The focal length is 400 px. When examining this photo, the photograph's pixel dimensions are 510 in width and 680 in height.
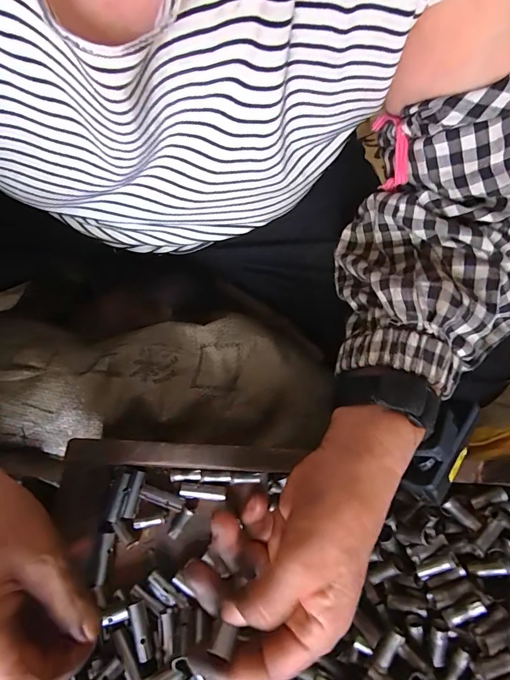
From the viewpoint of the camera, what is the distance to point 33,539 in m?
0.211

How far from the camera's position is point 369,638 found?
9.63 inches

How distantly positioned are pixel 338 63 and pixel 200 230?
172 millimetres

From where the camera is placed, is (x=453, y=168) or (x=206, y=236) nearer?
(x=453, y=168)

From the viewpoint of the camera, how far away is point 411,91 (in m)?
0.236

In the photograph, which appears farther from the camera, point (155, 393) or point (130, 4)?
point (155, 393)

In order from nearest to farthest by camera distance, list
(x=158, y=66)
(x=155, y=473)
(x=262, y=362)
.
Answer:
(x=158, y=66)
(x=155, y=473)
(x=262, y=362)

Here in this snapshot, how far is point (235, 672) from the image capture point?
0.197 meters

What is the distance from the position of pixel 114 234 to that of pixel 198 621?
32.5 centimetres

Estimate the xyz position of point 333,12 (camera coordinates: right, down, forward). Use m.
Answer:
(0.038, -0.157, 0.194)

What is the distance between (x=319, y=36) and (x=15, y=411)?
1.140 ft

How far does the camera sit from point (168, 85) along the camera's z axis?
22.2 centimetres

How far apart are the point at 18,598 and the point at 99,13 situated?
0.284 meters

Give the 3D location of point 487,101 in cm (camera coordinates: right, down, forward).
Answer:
(12.7, -13.0, 21.9)

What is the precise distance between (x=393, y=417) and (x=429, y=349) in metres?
0.050

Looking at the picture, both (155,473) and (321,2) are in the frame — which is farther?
(155,473)

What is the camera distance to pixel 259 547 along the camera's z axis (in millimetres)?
231

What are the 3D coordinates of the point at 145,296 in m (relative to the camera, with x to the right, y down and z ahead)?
(-0.194, -0.077, 0.712)

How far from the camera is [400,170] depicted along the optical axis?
26.1 centimetres

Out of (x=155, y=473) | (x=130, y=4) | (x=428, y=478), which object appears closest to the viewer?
(x=130, y=4)

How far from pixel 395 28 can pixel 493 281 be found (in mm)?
153

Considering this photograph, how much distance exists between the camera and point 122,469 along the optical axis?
0.332 metres

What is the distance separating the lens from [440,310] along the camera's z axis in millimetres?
240
